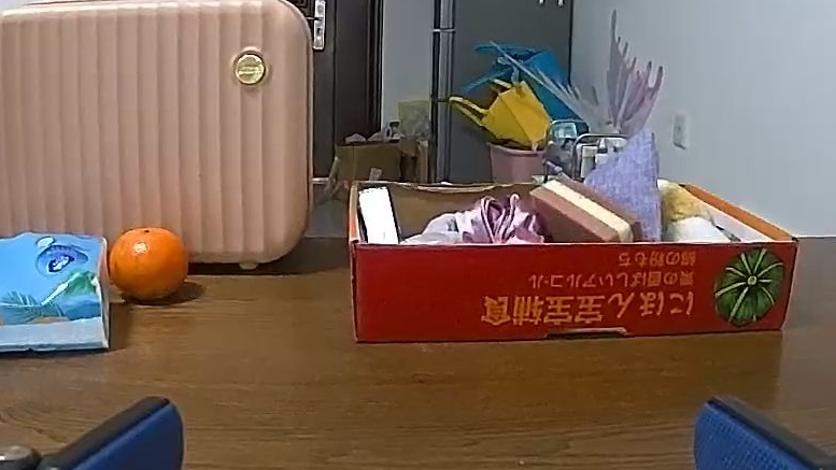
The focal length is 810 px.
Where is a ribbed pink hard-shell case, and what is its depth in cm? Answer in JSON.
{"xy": [140, 128], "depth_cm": 64.7}
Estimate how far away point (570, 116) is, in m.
2.747
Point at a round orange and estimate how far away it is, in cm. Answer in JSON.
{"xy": [147, 265], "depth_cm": 59.5}
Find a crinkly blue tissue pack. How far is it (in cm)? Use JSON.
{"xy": [11, 295], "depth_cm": 47.3}
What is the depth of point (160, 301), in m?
0.614
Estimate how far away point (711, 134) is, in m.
1.931
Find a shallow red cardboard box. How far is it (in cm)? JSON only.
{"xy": [570, 305], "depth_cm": 55.4}
